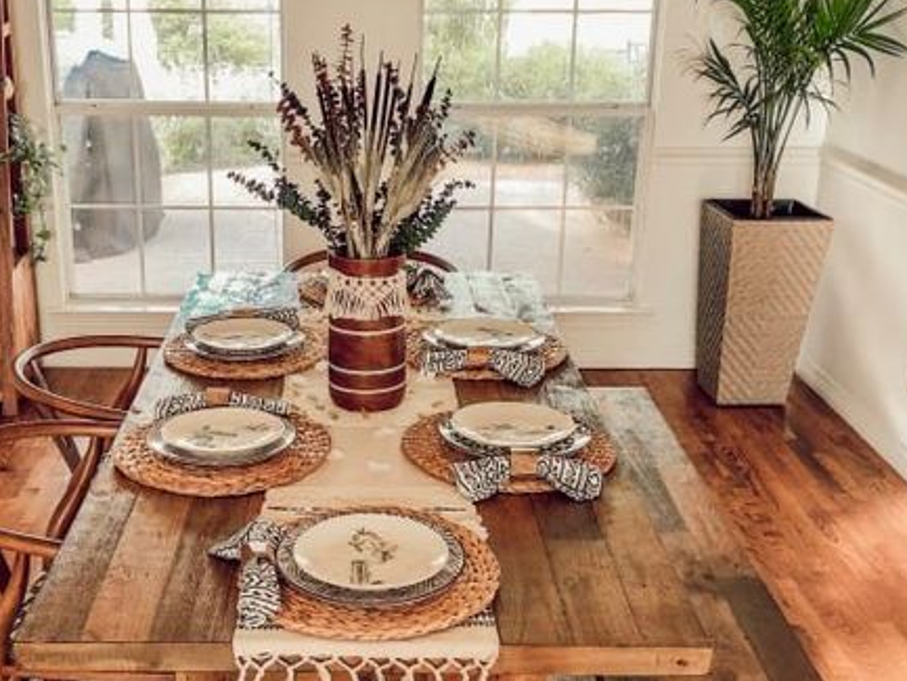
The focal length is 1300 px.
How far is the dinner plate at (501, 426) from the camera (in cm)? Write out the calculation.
Endpoints: (442, 427), (577, 427)
True span ≈ 24.2 cm
Span in pixels = 577 - 442 = 135 px
Depth = focal length × true span / span in pixels = 1300 × 24.2 / 135 = 233.0 cm
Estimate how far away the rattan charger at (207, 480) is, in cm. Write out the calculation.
Endpoints: (113, 466), (330, 448)
True span ≈ 36.7 cm
Span in pixels = √((330 - 113)² + (466 - 448)²) = 218 px
Depth = focal length × true span / span in pixels = 1300 × 36.7 / 218 = 218.9 cm
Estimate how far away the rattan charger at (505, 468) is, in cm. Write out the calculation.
Endpoints: (402, 451), (615, 469)
True span ≈ 37.4 cm
Span in pixels = √((615 - 402)² + (469 - 451)²) = 214 px
Depth = focal length × true span / span in pixels = 1300 × 37.4 / 214 = 227.2 cm
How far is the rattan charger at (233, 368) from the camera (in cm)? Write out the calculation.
Endpoints: (164, 360), (323, 352)
True span ≈ 33.7 cm
Span in pixels = √((323 - 164)² + (360 - 352)²) = 159 px
Depth = focal length × true span / span in pixels = 1300 × 33.7 / 159 = 275.5 cm
